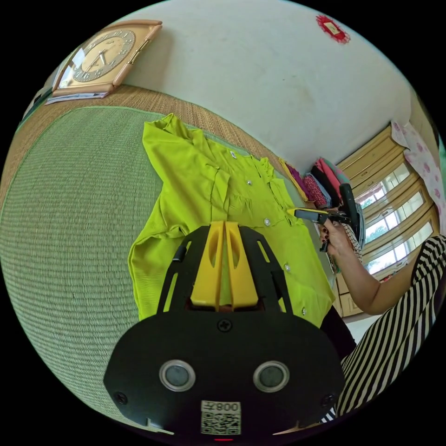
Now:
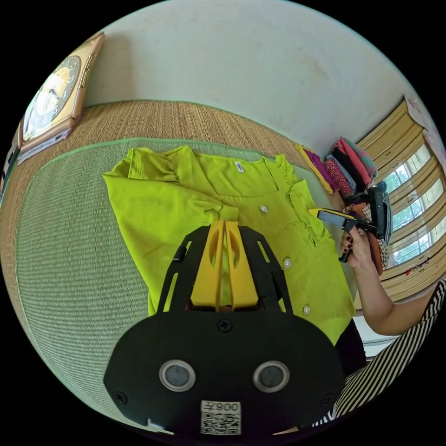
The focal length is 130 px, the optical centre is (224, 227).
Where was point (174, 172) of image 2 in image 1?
[191, 139]
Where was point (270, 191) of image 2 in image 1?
[254, 175]
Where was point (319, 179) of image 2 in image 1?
[297, 188]
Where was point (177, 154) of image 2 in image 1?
[193, 132]
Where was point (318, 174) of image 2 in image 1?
[296, 184]
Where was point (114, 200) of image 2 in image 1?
[148, 138]
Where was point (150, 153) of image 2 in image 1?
[180, 121]
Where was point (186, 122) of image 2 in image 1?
[198, 118]
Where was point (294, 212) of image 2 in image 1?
[273, 195]
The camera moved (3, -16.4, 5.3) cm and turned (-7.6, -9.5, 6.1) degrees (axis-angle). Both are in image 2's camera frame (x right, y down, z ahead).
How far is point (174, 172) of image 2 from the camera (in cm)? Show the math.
Same point in image 1: (191, 139)
Lens distortion: too large to triangulate
Estimated depth ≈ 23.7 cm
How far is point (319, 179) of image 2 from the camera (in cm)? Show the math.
Same point in image 1: (297, 188)
Lens distortion: too large to triangulate
Estimated depth ≈ 71.5 cm
